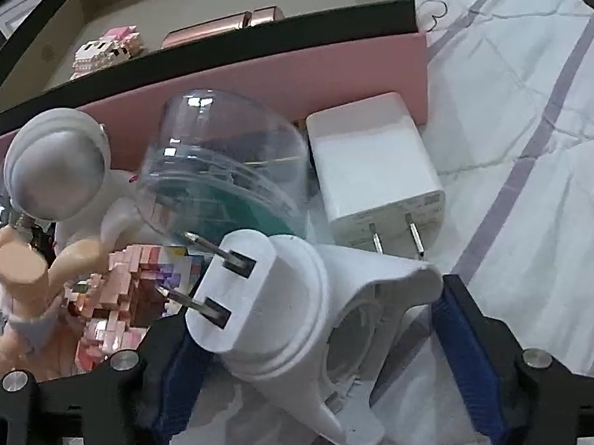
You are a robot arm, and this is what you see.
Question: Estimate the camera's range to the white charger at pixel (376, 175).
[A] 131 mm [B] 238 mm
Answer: A

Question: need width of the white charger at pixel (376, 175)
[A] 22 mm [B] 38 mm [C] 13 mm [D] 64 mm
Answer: B

